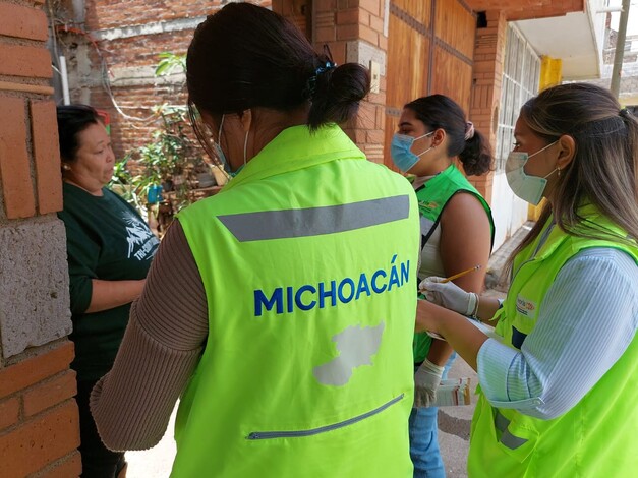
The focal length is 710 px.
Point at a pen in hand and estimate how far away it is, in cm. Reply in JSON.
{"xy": [460, 274], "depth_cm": 173.6}
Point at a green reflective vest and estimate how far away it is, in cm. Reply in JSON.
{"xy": [430, 222], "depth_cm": 183.9}
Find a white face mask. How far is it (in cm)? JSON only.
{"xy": [523, 179], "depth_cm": 148.9}
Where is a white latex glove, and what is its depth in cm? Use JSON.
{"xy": [448, 295], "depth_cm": 169.5}
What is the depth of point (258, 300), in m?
1.01
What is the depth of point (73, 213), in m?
1.63
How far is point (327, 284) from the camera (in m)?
1.05
